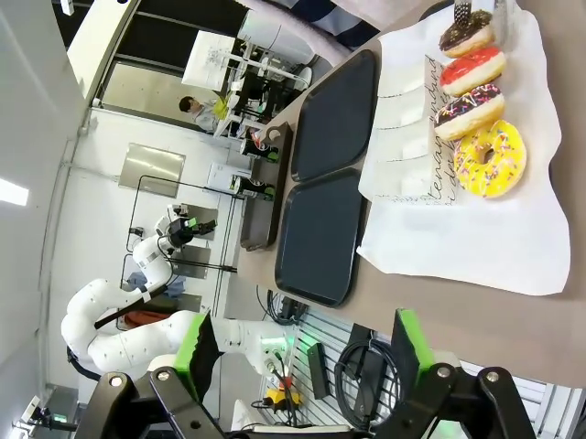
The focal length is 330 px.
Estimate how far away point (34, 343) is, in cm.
297.7
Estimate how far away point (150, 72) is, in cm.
389.0
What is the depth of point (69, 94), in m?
2.83
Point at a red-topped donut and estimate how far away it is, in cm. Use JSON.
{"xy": [479, 66], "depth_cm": 29.2}
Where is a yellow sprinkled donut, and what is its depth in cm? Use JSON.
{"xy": [487, 174], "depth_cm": 30.5}
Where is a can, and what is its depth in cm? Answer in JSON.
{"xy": [244, 187], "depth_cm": 95.4}
